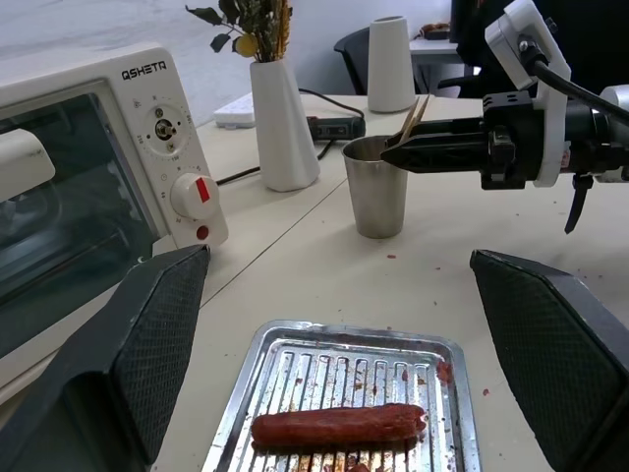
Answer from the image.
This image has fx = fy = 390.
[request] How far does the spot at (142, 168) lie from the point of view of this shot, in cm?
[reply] 29.8
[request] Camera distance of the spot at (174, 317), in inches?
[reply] 3.0
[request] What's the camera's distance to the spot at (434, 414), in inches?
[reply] 8.9
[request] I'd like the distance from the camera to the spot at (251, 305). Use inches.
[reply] 13.0
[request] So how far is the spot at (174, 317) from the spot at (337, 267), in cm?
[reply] 28.6
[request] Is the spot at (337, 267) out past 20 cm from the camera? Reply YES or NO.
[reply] YES.
